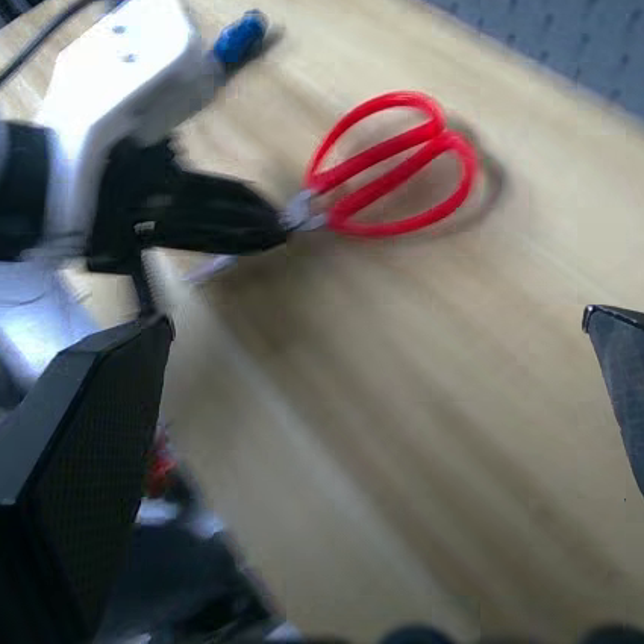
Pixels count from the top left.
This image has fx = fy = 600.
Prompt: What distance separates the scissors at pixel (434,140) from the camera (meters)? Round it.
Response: 0.32 meters.

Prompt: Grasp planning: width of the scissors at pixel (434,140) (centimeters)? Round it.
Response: 9 centimeters.

